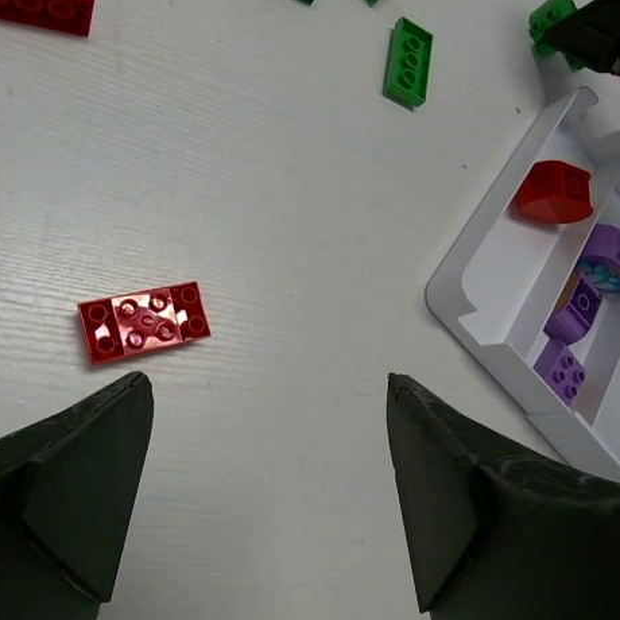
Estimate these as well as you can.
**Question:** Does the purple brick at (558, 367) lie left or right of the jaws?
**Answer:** right

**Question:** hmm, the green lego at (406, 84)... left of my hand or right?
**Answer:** right

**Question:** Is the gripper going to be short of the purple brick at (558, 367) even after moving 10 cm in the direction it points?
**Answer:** yes

